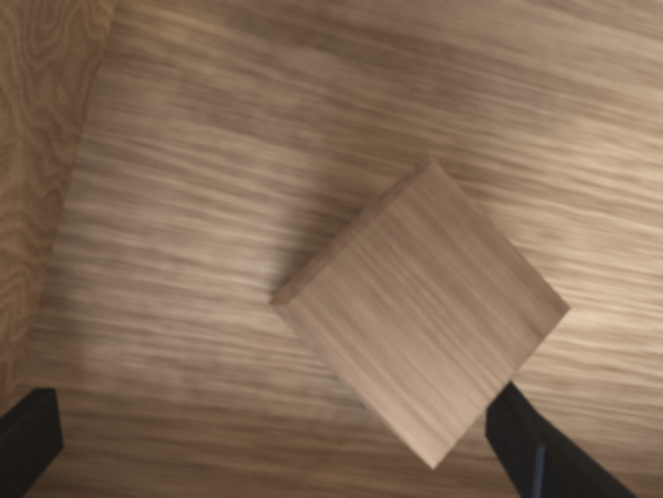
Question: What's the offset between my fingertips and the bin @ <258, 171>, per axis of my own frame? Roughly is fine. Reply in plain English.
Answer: Go 1cm to the left, 5cm up and 4cm forward.

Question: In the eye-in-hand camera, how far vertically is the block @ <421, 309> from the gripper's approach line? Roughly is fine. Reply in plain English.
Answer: Target offset 3cm up.

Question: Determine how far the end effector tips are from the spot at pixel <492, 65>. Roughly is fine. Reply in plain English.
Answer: 11cm.

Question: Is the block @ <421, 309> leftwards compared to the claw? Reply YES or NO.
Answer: NO.

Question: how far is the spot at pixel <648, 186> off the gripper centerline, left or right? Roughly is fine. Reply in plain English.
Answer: 12cm to the right, roughly.

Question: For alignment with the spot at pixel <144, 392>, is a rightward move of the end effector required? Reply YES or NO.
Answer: NO.

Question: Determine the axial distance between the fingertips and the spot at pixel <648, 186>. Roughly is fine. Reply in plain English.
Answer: Still 5cm.

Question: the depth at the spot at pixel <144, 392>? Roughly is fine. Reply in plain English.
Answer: Close to 12cm.

